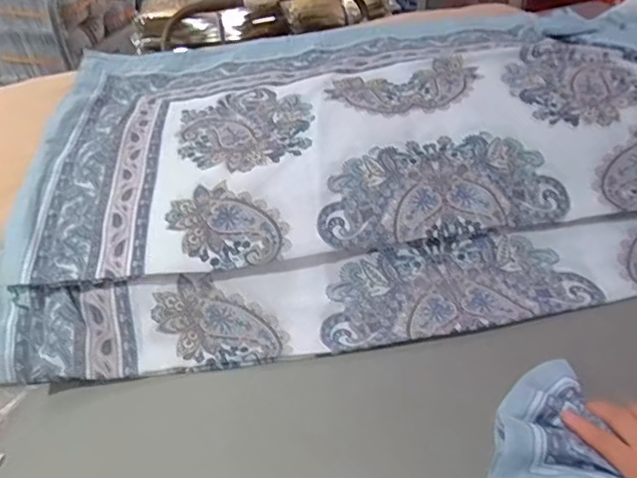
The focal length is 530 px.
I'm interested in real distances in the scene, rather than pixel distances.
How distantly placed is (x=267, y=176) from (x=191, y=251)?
0.455 ft

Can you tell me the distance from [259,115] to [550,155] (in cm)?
42.2

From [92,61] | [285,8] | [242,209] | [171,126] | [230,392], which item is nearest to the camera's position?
[230,392]

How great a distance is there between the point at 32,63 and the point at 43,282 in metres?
1.466

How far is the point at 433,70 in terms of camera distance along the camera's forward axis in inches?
33.86

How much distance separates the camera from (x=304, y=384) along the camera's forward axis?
57.9 cm

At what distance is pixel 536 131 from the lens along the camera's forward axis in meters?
0.735

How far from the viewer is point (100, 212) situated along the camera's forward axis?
0.673 metres

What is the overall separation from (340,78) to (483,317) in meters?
0.472

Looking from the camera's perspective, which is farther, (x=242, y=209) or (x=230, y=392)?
(x=242, y=209)

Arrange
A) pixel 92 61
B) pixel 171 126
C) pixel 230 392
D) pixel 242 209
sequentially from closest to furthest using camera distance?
pixel 230 392
pixel 242 209
pixel 171 126
pixel 92 61

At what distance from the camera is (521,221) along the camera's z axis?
678mm

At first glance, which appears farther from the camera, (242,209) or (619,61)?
(619,61)

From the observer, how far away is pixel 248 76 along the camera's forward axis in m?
0.913

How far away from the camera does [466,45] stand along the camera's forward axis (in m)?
0.922

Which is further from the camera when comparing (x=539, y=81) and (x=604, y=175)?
(x=539, y=81)

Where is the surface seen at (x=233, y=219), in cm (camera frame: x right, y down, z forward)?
(-10.4, -2.4, 65.8)

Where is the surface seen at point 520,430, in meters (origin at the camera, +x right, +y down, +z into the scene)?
(0.183, 0.173, 0.470)

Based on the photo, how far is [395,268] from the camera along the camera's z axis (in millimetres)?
653

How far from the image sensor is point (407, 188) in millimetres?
684

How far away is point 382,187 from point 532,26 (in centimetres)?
56.8

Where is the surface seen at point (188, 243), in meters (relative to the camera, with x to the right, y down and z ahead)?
(-0.155, 0.006, 0.639)

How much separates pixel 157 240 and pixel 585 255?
53.1 centimetres
